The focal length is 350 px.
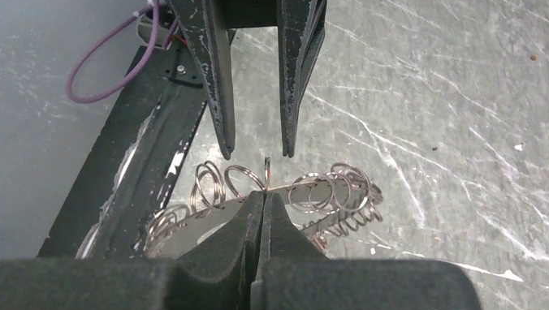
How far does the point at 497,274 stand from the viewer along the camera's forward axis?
0.406 meters

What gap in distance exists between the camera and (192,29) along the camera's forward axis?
0.142 m

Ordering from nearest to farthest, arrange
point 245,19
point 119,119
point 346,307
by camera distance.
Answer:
point 346,307 → point 245,19 → point 119,119

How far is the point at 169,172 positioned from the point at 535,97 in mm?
536

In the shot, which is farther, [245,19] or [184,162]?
[184,162]

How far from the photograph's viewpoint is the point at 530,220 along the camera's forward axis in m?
0.435

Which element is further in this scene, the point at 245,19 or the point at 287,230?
the point at 245,19

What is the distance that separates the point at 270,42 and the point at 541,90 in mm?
414

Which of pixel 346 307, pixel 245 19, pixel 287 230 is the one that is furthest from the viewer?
pixel 245 19

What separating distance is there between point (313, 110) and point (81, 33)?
377 millimetres

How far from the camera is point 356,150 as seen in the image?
47.2 cm

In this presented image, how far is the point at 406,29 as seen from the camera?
0.563m

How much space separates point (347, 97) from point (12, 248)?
1.514 ft

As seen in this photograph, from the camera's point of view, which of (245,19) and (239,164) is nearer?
(245,19)

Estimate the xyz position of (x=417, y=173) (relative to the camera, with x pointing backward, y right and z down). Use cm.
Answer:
(-45.9, 18.7, 2.4)

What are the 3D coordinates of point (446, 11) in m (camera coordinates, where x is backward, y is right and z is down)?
(-0.582, 0.287, -0.239)

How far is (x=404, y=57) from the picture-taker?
0.540 metres

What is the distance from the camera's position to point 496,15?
1.909 feet

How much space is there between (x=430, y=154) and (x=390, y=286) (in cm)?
48.3

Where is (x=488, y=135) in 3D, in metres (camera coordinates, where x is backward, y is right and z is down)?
(-0.485, 0.298, -0.027)

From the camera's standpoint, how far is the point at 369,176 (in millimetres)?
456

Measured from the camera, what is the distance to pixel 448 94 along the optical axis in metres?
0.513

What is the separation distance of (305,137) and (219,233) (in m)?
0.388
